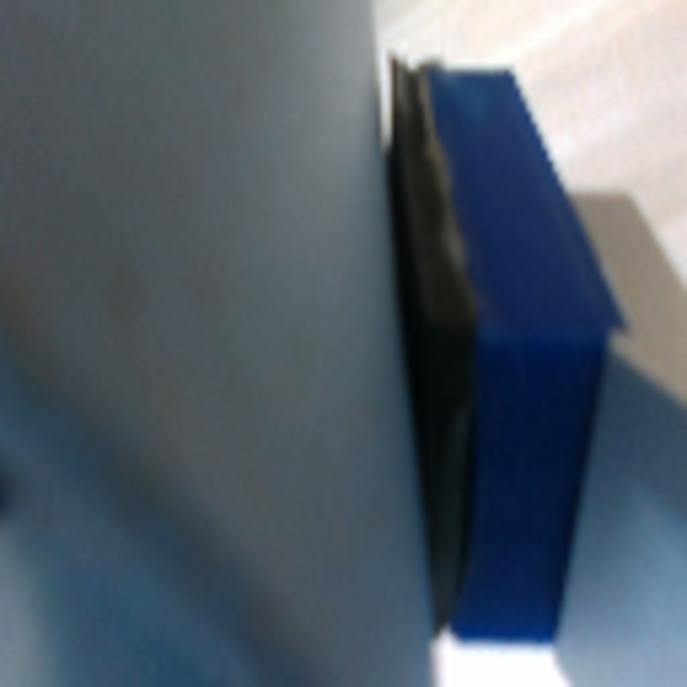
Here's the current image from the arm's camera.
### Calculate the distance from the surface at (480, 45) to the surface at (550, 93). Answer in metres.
0.017 m

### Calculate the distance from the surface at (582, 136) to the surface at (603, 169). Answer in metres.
0.008 m

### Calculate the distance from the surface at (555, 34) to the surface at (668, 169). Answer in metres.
0.035 m

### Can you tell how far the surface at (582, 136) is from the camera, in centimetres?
13.7 cm

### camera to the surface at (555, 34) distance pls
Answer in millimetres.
128 mm

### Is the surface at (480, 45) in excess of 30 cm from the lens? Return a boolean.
false

